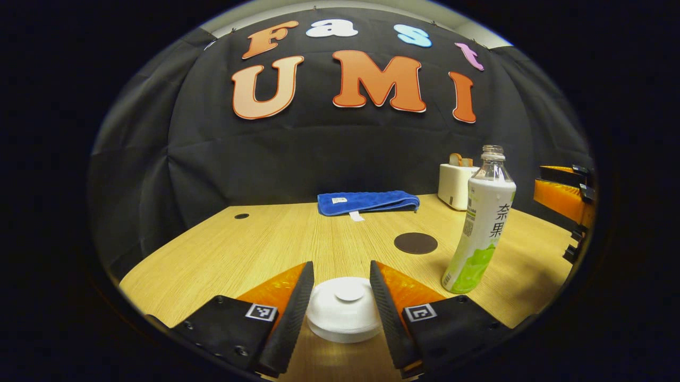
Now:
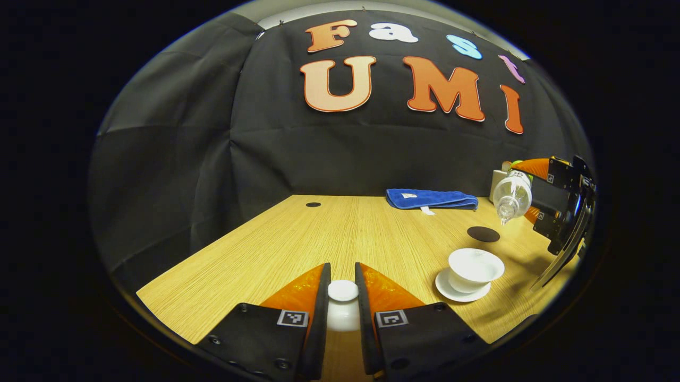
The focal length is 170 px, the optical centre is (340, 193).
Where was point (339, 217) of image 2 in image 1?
[257, 229]
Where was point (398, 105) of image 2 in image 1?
[324, 104]
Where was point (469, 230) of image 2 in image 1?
[398, 239]
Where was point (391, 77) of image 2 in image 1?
[318, 75]
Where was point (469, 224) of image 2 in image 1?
[401, 230]
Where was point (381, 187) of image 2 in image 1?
[315, 193]
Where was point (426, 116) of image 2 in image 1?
[356, 112]
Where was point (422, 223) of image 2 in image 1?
[343, 232]
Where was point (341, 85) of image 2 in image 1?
[267, 90]
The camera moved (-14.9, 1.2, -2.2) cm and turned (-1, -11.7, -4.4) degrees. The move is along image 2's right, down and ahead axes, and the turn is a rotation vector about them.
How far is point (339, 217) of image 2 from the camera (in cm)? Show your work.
Same point in image 1: (257, 229)
Lens distortion: too large to triangulate
Depth ≈ 50.4 cm
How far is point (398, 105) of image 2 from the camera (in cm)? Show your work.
Same point in image 1: (324, 104)
Lens distortion: too large to triangulate
Depth ≈ 55.4 cm
